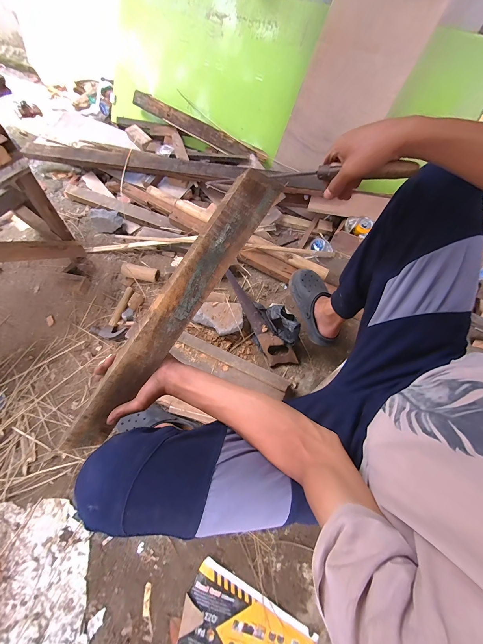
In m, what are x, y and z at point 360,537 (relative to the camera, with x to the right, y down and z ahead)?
(0.105, 0.191, 0.231)

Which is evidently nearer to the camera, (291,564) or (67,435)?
(67,435)

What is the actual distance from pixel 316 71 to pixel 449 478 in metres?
1.28

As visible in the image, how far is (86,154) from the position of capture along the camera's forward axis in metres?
1.15

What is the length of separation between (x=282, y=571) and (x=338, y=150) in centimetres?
92.5

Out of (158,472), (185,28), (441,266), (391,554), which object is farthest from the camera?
(185,28)

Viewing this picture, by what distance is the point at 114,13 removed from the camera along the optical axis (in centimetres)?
121.1

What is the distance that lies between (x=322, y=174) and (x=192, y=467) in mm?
466

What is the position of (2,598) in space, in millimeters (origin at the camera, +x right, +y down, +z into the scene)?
(-573, 664, 609)

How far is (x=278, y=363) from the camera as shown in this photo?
900 millimetres

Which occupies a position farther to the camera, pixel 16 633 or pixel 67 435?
pixel 16 633

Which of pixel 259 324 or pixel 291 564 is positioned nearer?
pixel 291 564

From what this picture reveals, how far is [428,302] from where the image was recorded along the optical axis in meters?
0.43

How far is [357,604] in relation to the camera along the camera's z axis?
0.630 feet

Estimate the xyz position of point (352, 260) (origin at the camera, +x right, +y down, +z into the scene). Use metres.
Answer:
(0.258, -0.144, 0.614)

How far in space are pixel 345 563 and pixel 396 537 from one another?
4.9cm

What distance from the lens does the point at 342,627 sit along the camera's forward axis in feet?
0.64

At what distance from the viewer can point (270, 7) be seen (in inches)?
38.73

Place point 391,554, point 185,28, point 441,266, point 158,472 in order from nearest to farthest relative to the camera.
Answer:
point 391,554 < point 158,472 < point 441,266 < point 185,28

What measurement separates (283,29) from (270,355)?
125.2 cm

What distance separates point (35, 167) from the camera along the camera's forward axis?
128.4 centimetres

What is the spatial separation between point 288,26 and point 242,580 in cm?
182.8

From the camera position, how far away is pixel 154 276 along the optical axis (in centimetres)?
99.8
